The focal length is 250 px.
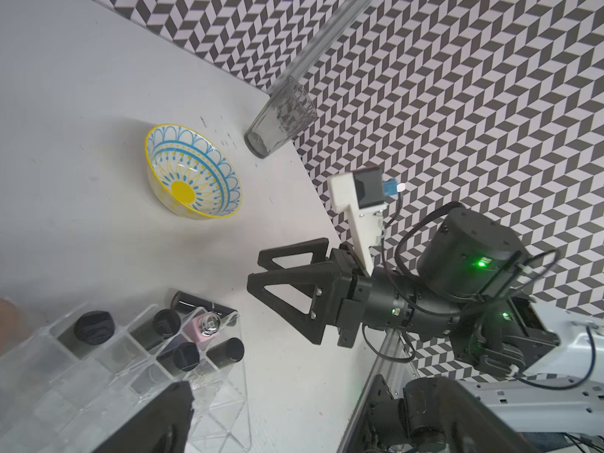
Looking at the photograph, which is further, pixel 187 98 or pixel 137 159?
pixel 187 98

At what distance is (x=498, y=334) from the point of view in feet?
0.71

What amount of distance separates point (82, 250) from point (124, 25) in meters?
0.38

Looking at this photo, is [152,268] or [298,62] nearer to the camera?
[152,268]

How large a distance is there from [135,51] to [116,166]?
0.750ft

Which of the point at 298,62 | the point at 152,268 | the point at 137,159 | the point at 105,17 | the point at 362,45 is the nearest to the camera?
the point at 152,268

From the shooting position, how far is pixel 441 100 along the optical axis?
0.59 m

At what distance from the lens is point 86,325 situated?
0.16m

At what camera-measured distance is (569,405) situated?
0.946 ft

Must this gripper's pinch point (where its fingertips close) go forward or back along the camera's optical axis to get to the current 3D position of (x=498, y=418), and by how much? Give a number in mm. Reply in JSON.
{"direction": "back", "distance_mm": 25}

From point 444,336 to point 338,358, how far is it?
10.26 inches

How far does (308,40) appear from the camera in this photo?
26.88 inches

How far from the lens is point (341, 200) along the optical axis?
0.22 m

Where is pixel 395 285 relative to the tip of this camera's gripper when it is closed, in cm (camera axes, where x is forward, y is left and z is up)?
(14.1, -8.6, 0.4)

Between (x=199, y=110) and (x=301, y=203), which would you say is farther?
(x=301, y=203)

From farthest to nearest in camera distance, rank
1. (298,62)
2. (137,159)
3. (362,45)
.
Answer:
(298,62), (362,45), (137,159)

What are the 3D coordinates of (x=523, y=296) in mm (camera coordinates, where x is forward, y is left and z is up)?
(252, -225, -66)

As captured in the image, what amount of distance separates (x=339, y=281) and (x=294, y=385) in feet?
0.76

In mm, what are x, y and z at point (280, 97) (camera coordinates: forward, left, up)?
(482, 37, 219)

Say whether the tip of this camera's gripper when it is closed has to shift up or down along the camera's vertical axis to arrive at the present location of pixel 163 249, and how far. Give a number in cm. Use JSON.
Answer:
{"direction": "up", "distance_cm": 2.9}

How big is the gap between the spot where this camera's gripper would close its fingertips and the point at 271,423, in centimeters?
27.1

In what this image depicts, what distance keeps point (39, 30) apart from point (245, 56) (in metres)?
0.39

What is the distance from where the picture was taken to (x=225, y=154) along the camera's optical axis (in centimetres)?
47.7

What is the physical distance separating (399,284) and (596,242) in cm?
54.5

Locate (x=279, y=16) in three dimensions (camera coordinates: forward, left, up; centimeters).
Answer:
(58.2, 4.9, 42.4)

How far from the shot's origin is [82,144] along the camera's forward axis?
28.3 cm

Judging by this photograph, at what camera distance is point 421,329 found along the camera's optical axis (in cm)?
24.1
